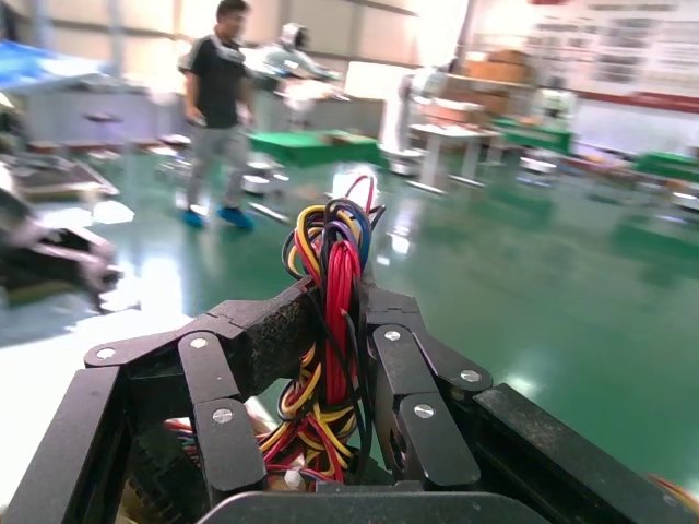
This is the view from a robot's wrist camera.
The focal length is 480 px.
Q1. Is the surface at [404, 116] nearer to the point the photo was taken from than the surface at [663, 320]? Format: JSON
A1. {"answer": false}

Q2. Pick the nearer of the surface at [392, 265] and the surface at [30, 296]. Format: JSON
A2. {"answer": "surface at [30, 296]"}

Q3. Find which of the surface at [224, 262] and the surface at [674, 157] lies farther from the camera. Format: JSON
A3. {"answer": "surface at [674, 157]"}

